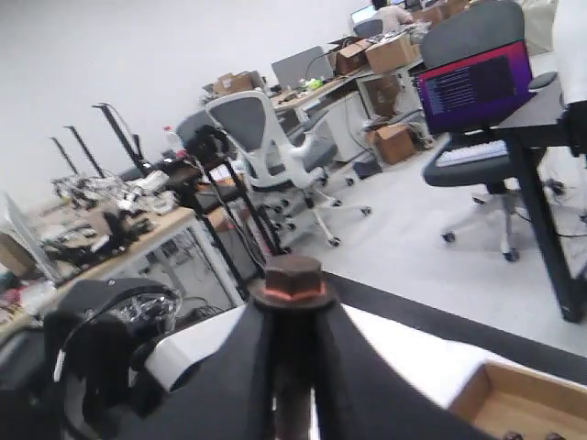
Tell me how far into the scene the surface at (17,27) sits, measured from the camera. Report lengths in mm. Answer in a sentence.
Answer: The camera is separated from the surface at (17,27) by 3915mm.
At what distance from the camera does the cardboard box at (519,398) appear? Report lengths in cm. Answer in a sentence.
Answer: The camera is separated from the cardboard box at (519,398) by 53.6cm.
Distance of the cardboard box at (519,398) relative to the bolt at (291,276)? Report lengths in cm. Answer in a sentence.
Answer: The distance from the bolt at (291,276) to the cardboard box at (519,398) is 55.0cm.
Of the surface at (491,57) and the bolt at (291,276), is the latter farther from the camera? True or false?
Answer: False
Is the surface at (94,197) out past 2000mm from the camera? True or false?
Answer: True
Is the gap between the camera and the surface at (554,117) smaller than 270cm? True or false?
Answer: True
